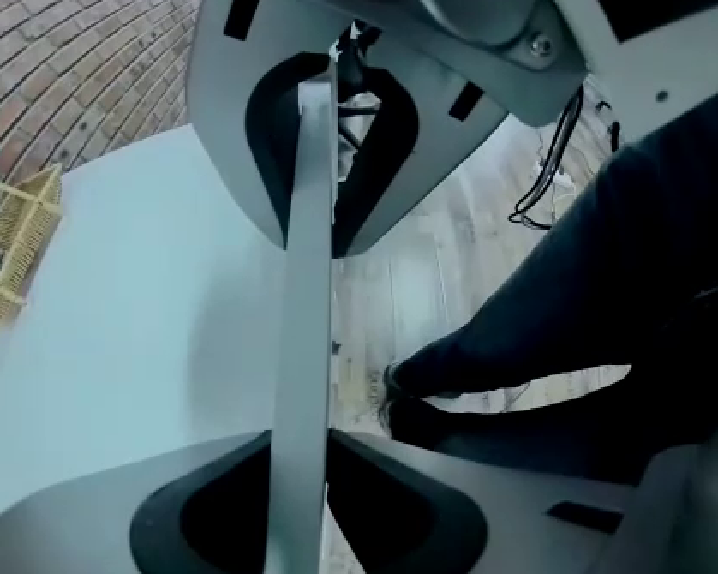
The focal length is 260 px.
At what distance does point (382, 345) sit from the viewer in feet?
3.02

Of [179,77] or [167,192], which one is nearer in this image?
[167,192]

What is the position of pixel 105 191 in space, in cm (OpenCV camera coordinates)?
(-32.6, -13.9, 23.4)

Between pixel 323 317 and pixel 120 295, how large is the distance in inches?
8.84

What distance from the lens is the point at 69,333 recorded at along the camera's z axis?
16.0cm

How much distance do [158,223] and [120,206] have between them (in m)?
0.09

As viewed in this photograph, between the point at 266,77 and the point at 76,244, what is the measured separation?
343 millimetres

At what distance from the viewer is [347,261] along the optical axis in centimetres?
104.5

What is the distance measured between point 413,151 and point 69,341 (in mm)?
330

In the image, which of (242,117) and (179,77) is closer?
(242,117)

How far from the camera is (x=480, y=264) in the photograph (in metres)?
1.05

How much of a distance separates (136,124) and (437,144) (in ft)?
3.20

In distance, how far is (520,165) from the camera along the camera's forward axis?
1.31 metres

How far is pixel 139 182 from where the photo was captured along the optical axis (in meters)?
0.24

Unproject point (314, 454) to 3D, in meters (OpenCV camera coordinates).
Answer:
(-0.013, 0.055, 0.074)

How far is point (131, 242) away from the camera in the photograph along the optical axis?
0.663ft

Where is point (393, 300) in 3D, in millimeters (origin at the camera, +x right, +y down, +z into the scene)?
(129, 51, 986)

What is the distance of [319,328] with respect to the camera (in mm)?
91

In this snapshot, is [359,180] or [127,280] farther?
[127,280]

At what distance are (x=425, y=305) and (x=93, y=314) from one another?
3.140ft

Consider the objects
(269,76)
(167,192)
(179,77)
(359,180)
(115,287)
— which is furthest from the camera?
(179,77)

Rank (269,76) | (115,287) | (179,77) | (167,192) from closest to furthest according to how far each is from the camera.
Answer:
(269,76)
(115,287)
(167,192)
(179,77)

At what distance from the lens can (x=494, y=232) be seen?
44.17 inches
